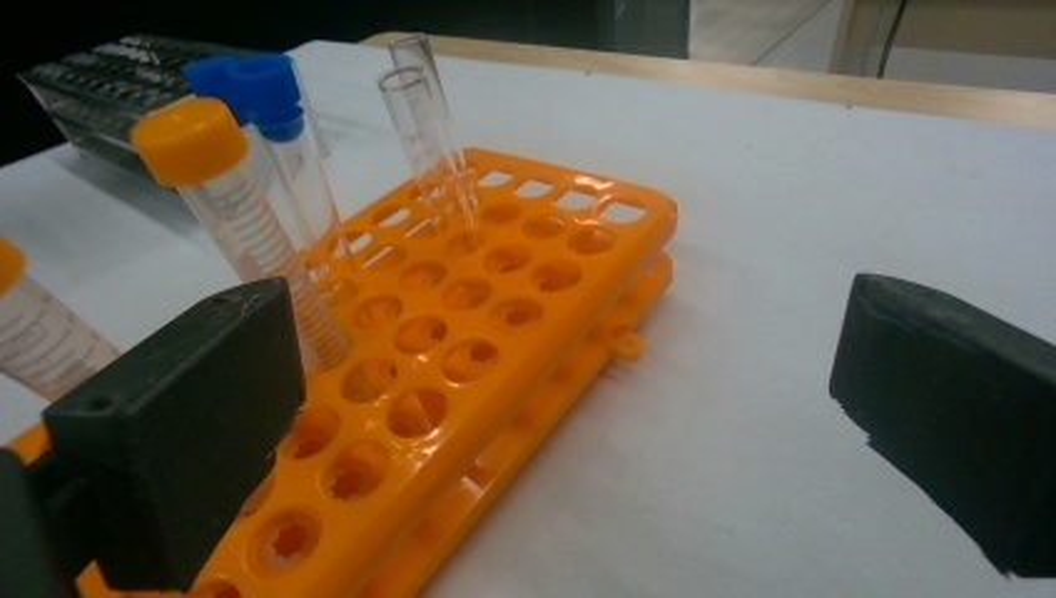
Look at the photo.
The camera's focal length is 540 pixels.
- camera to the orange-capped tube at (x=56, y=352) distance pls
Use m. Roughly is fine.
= 0.11
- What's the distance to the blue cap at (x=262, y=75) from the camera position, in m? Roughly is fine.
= 0.14
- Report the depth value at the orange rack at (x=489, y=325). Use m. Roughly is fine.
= 0.18
